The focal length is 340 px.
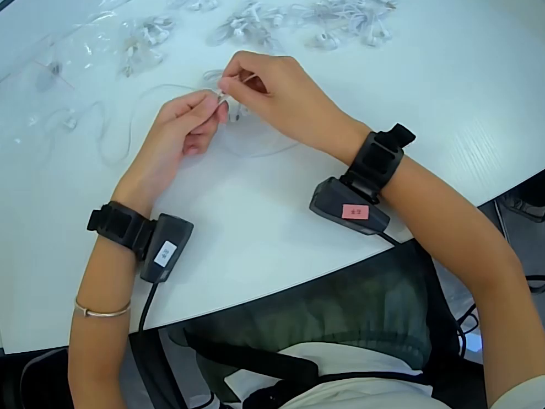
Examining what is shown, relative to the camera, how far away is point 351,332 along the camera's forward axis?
0.390m

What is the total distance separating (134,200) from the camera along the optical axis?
296 mm

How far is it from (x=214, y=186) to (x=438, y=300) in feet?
1.407

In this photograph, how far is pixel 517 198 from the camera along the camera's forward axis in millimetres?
759

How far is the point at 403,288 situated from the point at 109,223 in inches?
14.51

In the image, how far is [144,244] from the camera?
304 millimetres

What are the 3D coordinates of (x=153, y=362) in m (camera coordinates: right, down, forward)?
(-0.146, 0.202, 0.375)

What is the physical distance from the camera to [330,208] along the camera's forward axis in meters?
0.287

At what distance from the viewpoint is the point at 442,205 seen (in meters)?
0.262

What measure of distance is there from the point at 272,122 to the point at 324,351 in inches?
10.58

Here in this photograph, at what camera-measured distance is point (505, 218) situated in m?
0.819

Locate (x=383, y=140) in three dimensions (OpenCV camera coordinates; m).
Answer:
(0.095, -0.053, 0.274)

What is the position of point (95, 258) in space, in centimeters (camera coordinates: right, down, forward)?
(-16.8, 5.4, 29.2)

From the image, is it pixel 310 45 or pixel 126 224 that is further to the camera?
pixel 310 45

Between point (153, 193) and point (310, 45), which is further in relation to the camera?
point (310, 45)

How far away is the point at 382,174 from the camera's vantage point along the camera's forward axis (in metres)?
0.273

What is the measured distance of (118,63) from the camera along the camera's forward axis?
1.290 feet

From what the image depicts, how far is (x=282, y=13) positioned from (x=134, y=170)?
0.269 m

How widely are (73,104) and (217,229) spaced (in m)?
0.274

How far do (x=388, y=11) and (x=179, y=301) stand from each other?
424 mm
